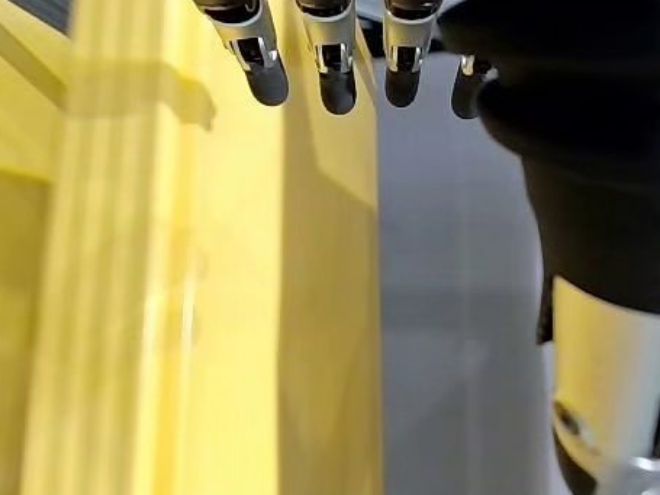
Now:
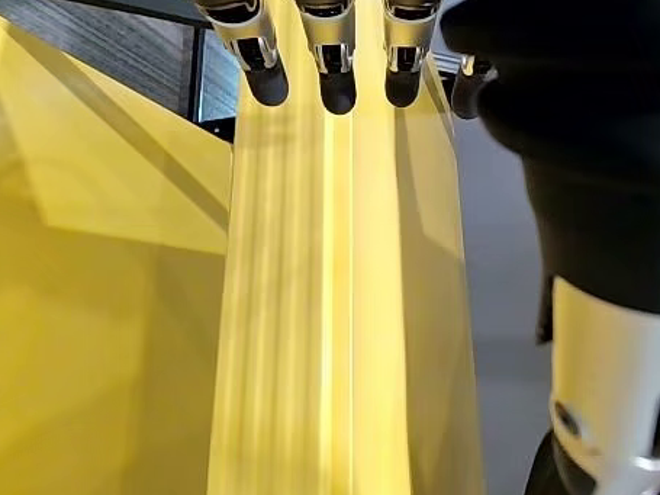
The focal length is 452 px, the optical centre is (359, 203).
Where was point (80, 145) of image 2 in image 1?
out of view
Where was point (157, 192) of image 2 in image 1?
[49, 124]
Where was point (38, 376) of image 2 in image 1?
out of view
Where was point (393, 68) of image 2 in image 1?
on the gripper
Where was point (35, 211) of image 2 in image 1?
out of view
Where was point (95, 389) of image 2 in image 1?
out of view
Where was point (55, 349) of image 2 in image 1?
out of view
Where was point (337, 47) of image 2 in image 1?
on the gripper
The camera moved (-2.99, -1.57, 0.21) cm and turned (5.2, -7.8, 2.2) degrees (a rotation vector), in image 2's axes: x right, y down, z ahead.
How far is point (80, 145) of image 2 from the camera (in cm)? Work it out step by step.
Match in image 1: out of view, so can't triangulate
Depth by eye ≈ 49.0 cm
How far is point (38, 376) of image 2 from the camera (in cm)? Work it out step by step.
Match in image 1: out of view, so can't triangulate
Depth by eye ≈ 41.6 cm
